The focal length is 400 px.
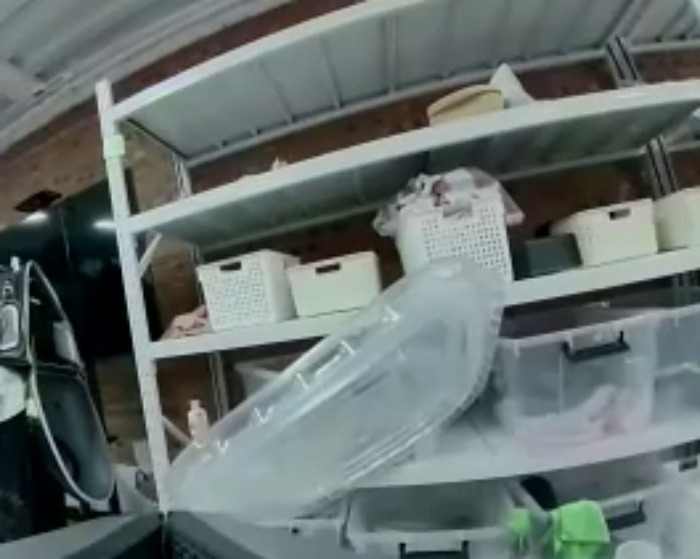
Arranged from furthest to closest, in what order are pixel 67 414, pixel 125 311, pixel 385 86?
1. pixel 385 86
2. pixel 125 311
3. pixel 67 414

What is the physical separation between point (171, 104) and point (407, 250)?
0.93 m

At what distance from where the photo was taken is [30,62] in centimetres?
180.1

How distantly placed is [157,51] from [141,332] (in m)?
1.59

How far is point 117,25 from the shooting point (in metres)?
1.90

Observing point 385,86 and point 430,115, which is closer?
point 430,115

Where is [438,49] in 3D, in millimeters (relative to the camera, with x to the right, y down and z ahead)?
(360, -803, 1452)

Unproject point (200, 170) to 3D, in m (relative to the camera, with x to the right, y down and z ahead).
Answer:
(-0.669, -0.532, 1.803)

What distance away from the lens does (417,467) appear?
3.428 ft

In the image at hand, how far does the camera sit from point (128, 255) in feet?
3.76

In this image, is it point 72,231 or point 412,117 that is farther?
point 412,117

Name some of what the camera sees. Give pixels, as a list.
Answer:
- clear plastic lid [348,396]

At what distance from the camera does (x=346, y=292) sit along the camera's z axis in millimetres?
1142

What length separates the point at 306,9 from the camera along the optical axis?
71.79 inches

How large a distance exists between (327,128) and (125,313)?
3.781ft

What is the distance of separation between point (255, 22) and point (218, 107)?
2.489 feet

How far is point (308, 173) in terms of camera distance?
1.10 meters

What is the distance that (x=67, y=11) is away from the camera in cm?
162.5
